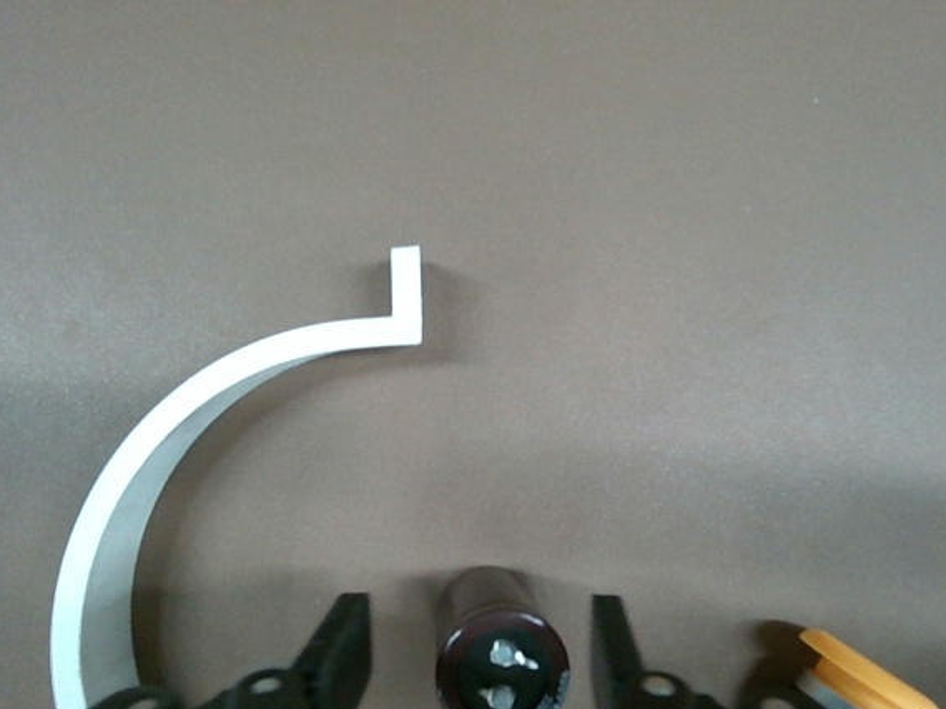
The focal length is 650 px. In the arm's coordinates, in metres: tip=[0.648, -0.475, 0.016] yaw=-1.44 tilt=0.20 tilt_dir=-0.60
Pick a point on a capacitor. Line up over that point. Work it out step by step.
Capacitor: pixel (502, 671)
Spot straight below the gripper: (478, 650)
Offset right in the image ≈ 0.003 m
Offset up in the image ≈ 0.005 m (measured in the arm's xy plane; from this camera angle, the point appears below the landing spot)
Image right, in the arm's axes = (cos(yaw), sin(yaw)) = (cos(-1.44), sin(-1.44)) = (0.130, -0.991)
Image up, in the arm's axes = (-sin(yaw), cos(yaw)) = (0.991, 0.130)
Move = offset right * image right + offset up * image up = 0.003 * (0.130, -0.991) + 0.005 * (0.991, 0.130) = (0.005, -0.002) m
New position = tip + move = (0.648, -0.475) + (0.005, -0.002) = (0.653, -0.477) m
Distance to move = sqrt(0.005^2 + (-0.002)^2) = 0.005 m
Already lined up (within 0.02 m)? 0.005 < 0.02, so yes
